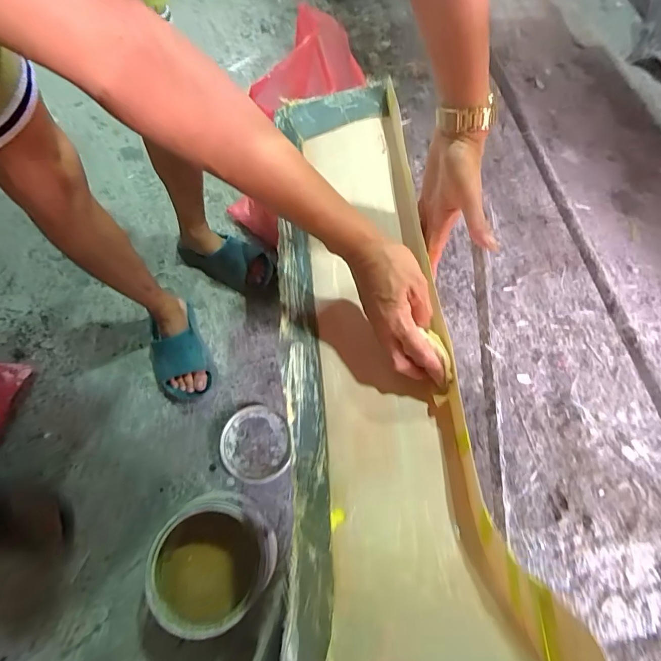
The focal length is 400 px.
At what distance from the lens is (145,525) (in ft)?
2.378

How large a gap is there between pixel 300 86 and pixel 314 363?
0.516 metres

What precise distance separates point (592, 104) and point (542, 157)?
62.9 cm

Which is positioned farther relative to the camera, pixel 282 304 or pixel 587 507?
pixel 587 507

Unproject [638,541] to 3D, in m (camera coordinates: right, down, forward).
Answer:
(0.583, 0.401, 0.758)

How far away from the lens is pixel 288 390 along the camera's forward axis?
1.316 feet

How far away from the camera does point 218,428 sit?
0.807 m

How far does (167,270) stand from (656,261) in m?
1.263

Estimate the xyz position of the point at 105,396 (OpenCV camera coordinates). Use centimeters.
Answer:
(-46.4, 13.7, 82.4)

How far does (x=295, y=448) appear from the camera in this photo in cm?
37.5

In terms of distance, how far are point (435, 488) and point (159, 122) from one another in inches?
15.09

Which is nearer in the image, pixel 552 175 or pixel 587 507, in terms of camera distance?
pixel 587 507

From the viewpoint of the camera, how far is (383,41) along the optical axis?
1466 millimetres

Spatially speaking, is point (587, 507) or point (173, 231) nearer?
point (587, 507)

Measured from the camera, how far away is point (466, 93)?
0.365 m

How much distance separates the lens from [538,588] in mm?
241

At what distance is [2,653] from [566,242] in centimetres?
144.0

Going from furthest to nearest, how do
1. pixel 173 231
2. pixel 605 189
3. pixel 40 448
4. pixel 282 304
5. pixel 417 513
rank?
pixel 605 189 > pixel 173 231 > pixel 40 448 > pixel 282 304 > pixel 417 513

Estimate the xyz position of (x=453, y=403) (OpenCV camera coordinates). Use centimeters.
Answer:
(12.6, 7.5, 41.0)

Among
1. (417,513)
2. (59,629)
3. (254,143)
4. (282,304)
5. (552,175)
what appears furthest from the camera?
(552,175)

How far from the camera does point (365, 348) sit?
17.62 inches

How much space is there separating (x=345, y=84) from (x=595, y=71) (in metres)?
1.236

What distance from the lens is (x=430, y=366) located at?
38.5 cm
